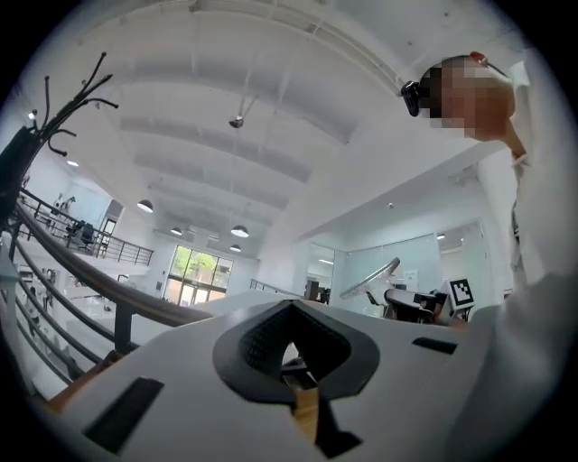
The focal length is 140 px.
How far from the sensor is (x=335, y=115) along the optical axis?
1.725m

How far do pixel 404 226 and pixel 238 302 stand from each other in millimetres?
3552

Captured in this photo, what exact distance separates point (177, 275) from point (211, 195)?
184.49 inches

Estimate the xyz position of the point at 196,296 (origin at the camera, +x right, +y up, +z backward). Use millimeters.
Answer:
(-4556, -3174, -5550)

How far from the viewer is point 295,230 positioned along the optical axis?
3122 millimetres

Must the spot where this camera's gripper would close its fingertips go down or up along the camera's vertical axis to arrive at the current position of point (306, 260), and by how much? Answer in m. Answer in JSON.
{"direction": "down", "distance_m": 0.688}

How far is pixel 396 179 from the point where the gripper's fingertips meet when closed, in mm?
1539

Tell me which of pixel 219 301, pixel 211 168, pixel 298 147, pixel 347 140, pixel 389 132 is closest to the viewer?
pixel 389 132

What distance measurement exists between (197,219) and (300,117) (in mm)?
5708

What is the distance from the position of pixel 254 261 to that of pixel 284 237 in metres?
3.719

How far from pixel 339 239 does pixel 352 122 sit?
2.988 meters

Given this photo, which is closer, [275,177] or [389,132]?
[389,132]

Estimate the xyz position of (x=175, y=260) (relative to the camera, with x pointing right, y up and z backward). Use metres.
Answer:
(-5.672, -1.432, -5.569)

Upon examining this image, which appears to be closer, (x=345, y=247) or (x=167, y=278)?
(x=345, y=247)

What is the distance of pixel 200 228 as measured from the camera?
533.7 cm

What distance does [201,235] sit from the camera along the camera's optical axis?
5.388m

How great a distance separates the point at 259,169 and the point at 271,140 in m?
0.882

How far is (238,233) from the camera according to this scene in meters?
3.591

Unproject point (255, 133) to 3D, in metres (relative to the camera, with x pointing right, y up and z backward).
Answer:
(-0.674, 1.919, -2.277)

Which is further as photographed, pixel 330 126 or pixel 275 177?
pixel 275 177

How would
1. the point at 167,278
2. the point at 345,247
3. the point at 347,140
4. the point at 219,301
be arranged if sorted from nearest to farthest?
the point at 219,301 → the point at 347,140 → the point at 345,247 → the point at 167,278

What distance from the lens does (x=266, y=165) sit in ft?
9.674

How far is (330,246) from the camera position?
12.338 feet

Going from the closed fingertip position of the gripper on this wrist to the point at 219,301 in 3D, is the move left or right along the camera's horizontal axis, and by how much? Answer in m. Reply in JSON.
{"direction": "left", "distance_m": 0.995}

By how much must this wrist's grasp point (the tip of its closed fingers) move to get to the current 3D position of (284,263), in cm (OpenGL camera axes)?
(-17.6, -85.8, -377.2)

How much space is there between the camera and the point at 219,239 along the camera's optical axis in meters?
5.817

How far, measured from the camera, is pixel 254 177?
11.163ft
